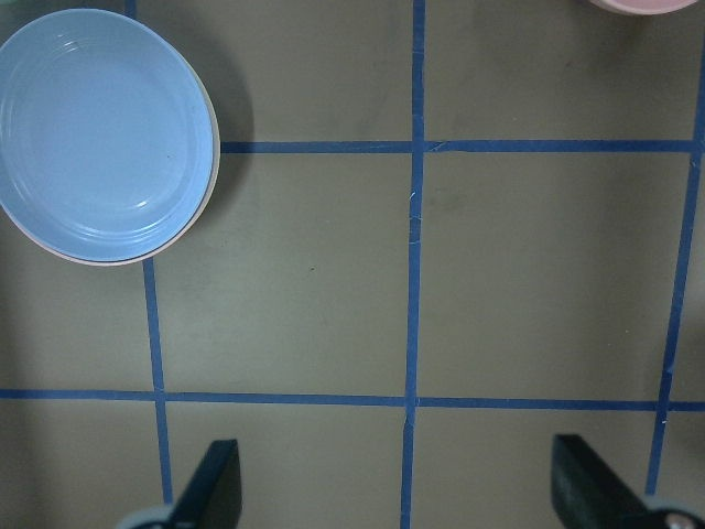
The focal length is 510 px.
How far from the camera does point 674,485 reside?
0.498 m

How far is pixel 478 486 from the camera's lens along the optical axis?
1.664 feet

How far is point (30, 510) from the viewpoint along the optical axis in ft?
1.758

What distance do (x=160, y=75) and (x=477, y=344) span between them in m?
0.368

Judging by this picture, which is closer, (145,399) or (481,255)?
(481,255)

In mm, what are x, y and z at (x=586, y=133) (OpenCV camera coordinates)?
(198, -112, 437)

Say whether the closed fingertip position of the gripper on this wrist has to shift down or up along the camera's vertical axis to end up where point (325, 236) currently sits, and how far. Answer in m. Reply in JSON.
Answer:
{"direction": "up", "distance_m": 0.083}

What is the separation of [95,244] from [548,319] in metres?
0.413

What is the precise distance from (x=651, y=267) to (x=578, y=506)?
1.283ft

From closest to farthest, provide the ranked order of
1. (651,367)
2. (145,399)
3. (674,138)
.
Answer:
1. (674,138)
2. (651,367)
3. (145,399)

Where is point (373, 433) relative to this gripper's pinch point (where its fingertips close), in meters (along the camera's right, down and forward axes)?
(0.007, 0.108, 0.341)

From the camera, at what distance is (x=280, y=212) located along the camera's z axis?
0.463 meters

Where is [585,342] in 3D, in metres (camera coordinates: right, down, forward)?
(0.212, 0.072, 0.472)

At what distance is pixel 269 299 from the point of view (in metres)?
0.480

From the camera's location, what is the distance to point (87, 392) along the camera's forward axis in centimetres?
50.6

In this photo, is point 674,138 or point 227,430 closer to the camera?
point 674,138

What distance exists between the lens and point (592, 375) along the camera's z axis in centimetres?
47.9

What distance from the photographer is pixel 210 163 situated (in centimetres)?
42.5

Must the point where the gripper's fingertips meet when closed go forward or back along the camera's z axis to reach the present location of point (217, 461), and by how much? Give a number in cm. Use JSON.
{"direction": "back", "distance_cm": 3.0}

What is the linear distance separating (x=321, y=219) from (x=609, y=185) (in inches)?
9.98

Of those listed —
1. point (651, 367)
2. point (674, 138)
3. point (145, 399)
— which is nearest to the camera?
point (674, 138)

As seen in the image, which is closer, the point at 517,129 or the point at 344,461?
the point at 517,129

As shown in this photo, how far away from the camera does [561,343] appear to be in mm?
472

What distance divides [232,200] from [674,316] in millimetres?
414

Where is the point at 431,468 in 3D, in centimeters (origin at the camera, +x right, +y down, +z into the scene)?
(7.5, 20.2, 50.6)

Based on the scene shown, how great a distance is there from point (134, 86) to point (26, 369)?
0.297m

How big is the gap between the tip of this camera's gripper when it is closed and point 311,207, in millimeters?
324
